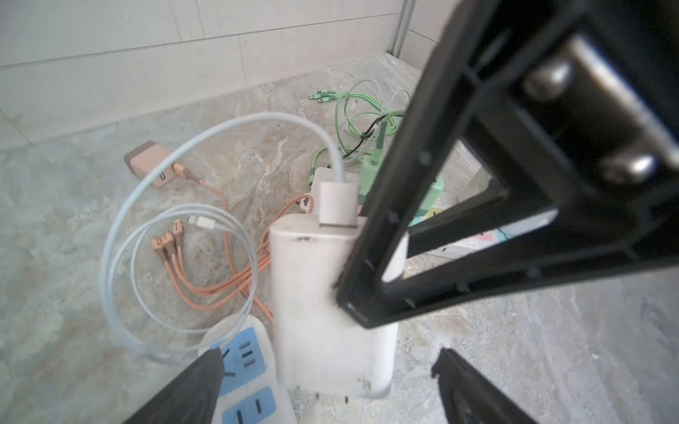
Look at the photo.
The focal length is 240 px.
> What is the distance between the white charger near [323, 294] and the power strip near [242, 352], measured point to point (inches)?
approximately 5.4 inches
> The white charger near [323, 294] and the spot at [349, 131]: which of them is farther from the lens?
the spot at [349, 131]
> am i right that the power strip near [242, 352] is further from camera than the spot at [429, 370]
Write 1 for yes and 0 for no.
0
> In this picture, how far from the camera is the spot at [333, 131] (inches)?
approximately 16.2 inches
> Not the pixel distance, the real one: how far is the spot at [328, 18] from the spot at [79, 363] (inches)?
approximately 25.5 inches
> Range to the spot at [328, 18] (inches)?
approximately 20.3 inches
